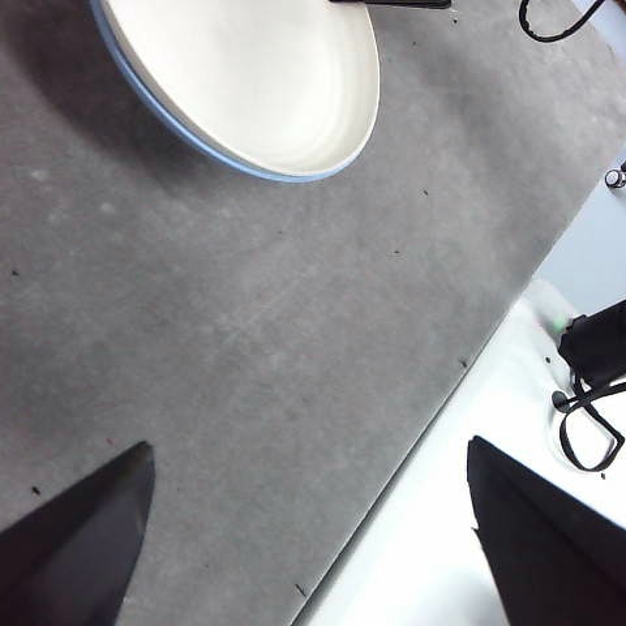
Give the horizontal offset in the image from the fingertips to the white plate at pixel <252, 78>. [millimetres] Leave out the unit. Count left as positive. 40
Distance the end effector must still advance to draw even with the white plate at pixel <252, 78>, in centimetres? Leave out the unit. 31.4
